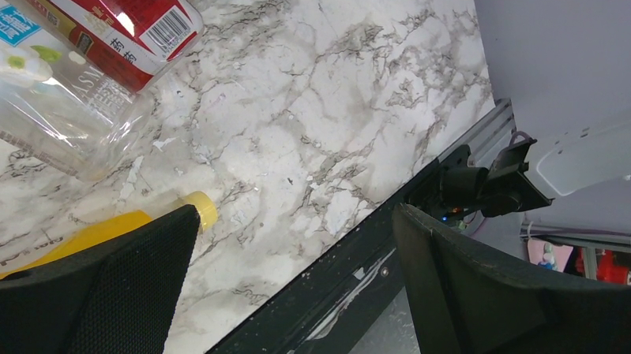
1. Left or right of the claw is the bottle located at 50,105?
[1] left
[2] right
1
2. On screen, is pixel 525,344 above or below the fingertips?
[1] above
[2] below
2
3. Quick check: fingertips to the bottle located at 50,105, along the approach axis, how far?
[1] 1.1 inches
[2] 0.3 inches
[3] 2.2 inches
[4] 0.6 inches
3
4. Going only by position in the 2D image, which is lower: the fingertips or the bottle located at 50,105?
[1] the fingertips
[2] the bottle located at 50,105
1
